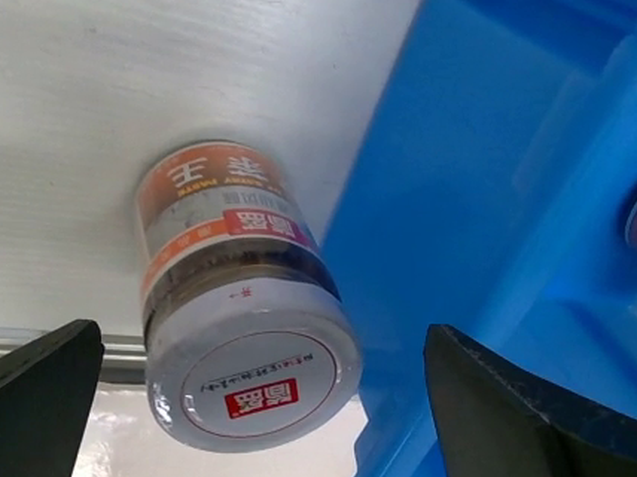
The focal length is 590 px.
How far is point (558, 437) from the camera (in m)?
0.078
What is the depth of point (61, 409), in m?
0.126
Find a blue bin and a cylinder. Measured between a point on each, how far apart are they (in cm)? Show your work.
Blue bin: pixel (524, 116), depth: about 14.4 cm
Cylinder: pixel (253, 354), depth: about 15.1 cm
Gap in the image plane: about 9.0 cm
Depth gap = 15.1 - 14.4 = 0.7 cm
Total distance = sqrt(gap in the image plane^2 + depth gap^2) = sqrt(9.0^2 + 0.7^2) = 9.0 cm
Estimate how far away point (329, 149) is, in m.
0.230
